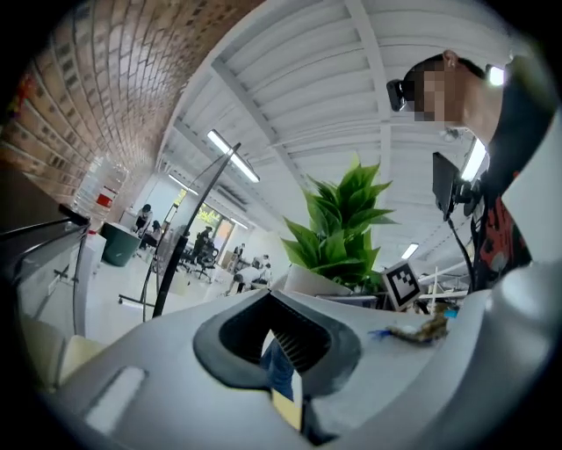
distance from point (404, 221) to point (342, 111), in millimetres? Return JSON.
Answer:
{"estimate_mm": 2666}
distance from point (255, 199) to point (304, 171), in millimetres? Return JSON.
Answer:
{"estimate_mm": 1964}
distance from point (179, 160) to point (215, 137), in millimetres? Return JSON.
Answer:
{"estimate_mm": 2868}
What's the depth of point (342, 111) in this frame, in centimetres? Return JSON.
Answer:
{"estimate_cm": 120.8}
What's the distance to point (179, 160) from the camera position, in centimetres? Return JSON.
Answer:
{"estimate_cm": 332.1}
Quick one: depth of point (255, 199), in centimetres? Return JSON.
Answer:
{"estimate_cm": 391.1}
